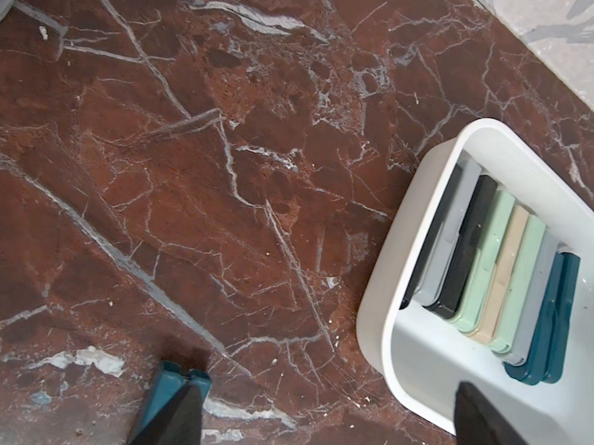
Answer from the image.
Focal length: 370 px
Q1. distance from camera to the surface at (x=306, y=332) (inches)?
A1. 13.0 in

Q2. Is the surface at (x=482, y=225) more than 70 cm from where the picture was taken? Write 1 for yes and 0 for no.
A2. 0

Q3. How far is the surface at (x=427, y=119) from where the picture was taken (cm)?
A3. 38.3 cm

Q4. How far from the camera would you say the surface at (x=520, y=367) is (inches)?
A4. 15.5 in

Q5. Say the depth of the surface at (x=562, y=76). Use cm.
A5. 49.8 cm

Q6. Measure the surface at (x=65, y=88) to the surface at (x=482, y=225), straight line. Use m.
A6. 0.371 m

